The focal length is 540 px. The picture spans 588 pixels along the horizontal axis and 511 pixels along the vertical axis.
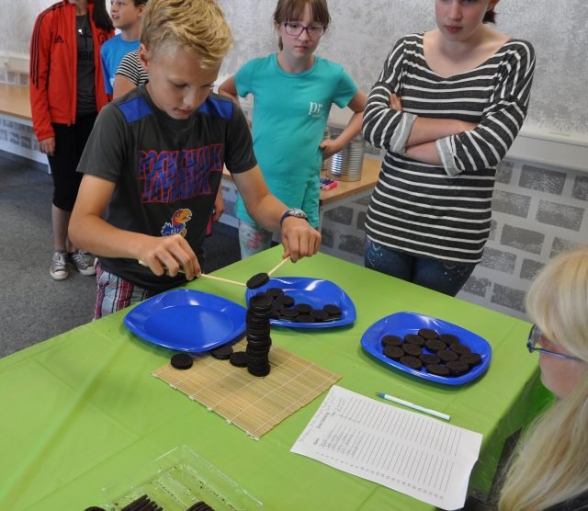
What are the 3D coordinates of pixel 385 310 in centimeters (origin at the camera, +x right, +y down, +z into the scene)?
(25, 15, 149)

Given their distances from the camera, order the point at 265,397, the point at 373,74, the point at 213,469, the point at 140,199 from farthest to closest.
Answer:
the point at 373,74 → the point at 140,199 → the point at 265,397 → the point at 213,469

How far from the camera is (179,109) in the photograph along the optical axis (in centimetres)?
137

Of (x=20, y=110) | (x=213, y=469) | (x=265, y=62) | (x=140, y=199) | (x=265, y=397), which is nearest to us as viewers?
(x=213, y=469)

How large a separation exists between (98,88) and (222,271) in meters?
2.03

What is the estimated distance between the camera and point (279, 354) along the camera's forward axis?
4.07 feet

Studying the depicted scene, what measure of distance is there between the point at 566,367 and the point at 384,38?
2467 mm

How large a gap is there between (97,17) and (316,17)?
1.55 meters

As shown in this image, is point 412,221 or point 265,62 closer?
point 412,221

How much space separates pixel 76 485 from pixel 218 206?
1463 millimetres

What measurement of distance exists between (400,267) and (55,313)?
198cm

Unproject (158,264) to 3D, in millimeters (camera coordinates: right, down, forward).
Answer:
(-286, 18, 1140)

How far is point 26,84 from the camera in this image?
492 centimetres

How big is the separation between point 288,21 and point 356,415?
1685mm

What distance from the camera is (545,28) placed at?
2455 millimetres

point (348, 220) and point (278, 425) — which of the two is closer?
point (278, 425)

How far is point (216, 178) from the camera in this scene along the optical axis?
1.65 meters

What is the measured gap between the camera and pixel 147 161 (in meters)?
1.44

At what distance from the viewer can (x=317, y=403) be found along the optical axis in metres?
1.10

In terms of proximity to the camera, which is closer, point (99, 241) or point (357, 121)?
point (99, 241)

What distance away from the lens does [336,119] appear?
10.7 feet

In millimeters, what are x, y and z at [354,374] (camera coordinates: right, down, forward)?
(134, 264, 1199)

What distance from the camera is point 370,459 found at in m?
0.96
